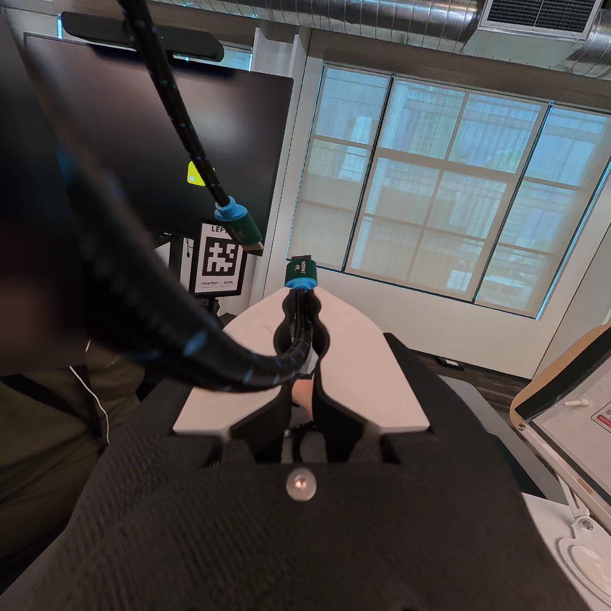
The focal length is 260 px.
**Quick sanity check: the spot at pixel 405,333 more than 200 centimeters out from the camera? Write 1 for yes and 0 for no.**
1

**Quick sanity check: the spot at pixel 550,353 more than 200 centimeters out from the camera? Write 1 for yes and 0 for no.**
1

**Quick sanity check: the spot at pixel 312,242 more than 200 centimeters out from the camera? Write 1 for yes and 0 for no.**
1

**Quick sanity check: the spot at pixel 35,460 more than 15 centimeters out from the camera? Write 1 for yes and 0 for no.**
1

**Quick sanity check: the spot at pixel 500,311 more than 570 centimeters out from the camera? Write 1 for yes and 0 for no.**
0

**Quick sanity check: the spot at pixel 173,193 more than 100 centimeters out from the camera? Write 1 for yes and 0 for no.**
1

